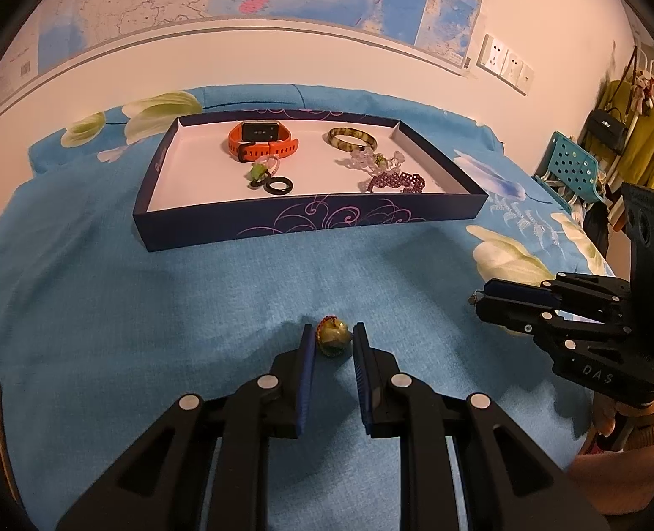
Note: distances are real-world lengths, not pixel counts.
> Could you work out the distance between the spot at (221, 355) and the spot at (228, 202)? Tell me briefly.
My estimate is 8.4 centimetres.
> The spot at (139, 358) from the spot at (337, 241), distance? Tell me briefly.
Somewhere around 14.4 centimetres.
> Which is closer to where the photo was taken from, the spot at (539, 272) or the spot at (221, 355)? Tell me briefly.
That would be the spot at (221, 355).
